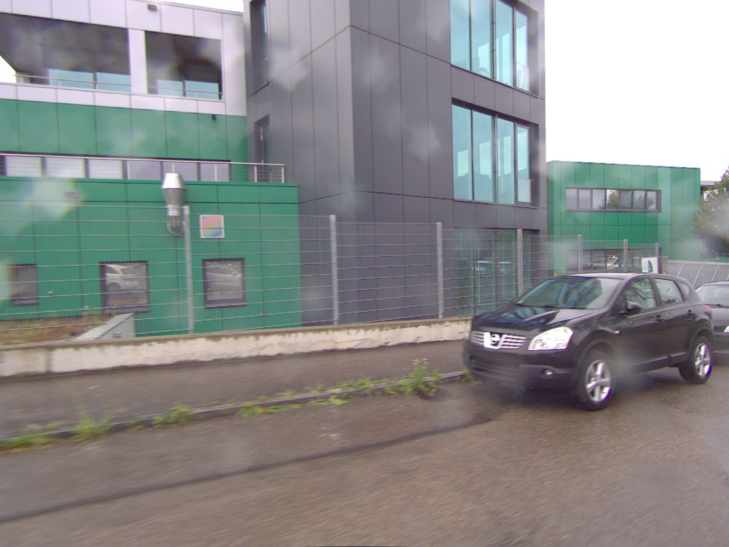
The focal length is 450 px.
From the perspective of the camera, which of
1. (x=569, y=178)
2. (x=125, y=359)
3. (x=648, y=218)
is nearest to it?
(x=125, y=359)

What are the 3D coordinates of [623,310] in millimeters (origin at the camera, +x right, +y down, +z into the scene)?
(3316, 450, 5770)

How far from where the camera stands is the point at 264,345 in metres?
7.46

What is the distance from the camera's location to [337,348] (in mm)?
8132

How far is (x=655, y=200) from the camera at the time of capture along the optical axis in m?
33.0

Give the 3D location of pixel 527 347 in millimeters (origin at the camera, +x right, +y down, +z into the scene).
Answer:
(1915, 835, 5304)

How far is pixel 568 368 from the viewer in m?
5.10

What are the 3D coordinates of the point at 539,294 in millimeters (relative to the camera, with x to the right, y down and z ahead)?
(2068, 235, 5337)

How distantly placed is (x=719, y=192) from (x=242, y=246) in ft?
100

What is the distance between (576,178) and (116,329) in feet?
95.5

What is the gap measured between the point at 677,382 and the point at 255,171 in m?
12.2

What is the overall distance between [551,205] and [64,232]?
27241 mm

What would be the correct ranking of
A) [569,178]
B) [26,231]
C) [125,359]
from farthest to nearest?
[569,178]
[26,231]
[125,359]

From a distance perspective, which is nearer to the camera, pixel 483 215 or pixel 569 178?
pixel 483 215

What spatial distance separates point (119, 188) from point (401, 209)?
8062 mm

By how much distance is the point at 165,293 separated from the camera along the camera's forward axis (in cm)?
1313

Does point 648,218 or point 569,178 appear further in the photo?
point 648,218

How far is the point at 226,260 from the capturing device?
13.9 meters

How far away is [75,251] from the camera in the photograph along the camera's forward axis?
12330 millimetres

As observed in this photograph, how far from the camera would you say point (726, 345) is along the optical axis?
309 inches

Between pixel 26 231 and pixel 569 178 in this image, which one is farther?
pixel 569 178

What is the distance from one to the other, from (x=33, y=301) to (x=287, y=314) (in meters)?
6.92

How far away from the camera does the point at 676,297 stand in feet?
22.0
